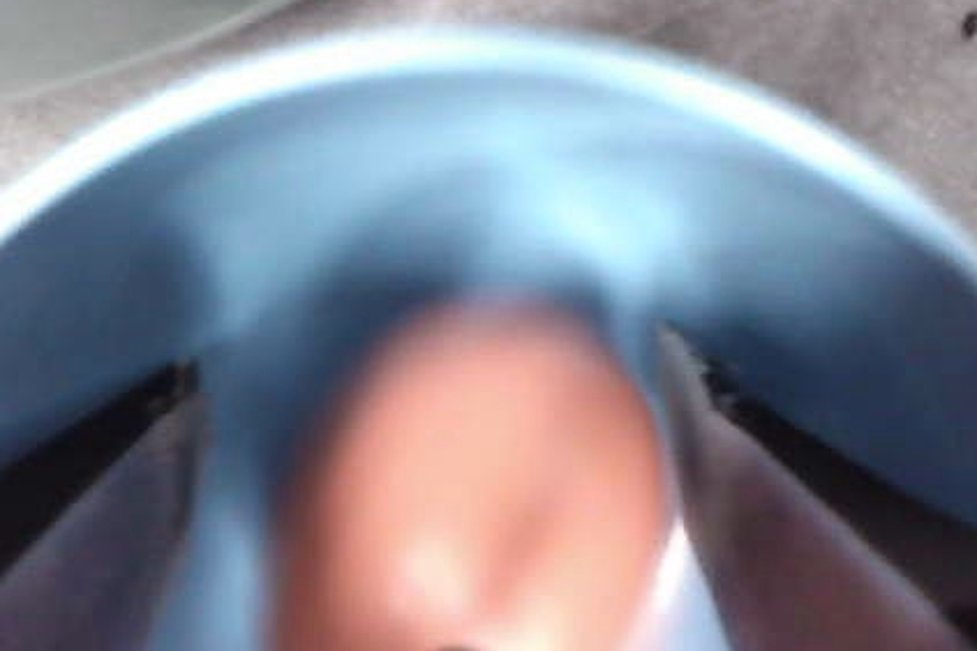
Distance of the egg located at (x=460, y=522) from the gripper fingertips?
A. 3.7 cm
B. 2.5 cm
B
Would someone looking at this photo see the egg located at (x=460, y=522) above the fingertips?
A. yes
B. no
B
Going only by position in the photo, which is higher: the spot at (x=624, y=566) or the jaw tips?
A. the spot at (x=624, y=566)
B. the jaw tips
B
